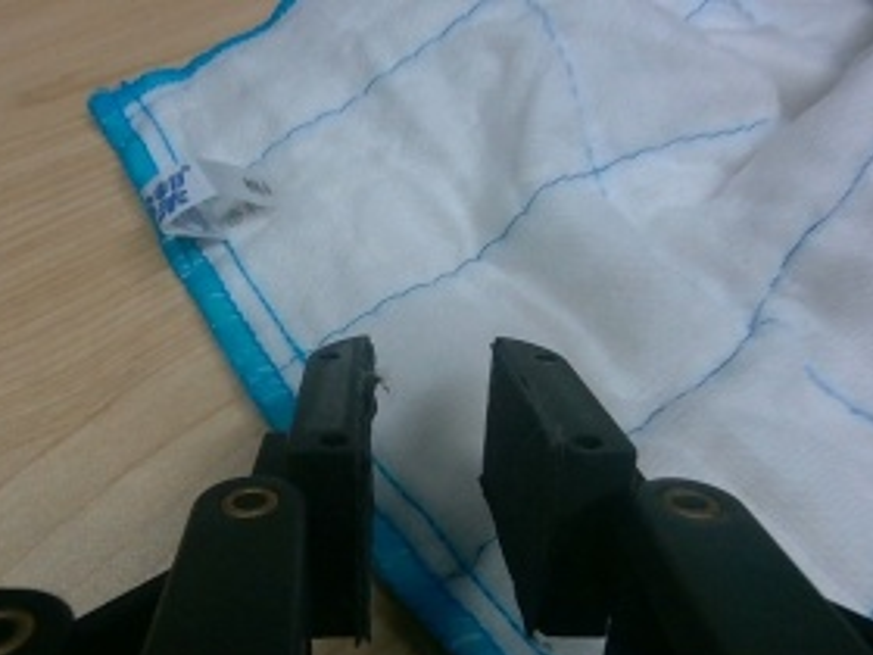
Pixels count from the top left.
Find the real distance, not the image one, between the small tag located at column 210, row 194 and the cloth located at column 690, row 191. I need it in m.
Approximately 0.102m.

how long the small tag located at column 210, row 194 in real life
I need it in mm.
Approximately 24mm.

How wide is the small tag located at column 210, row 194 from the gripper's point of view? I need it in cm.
Approximately 1.6cm.

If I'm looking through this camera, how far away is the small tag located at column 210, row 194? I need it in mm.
Approximately 139mm.

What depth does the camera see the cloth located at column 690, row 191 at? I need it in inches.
Approximately 5.7in.

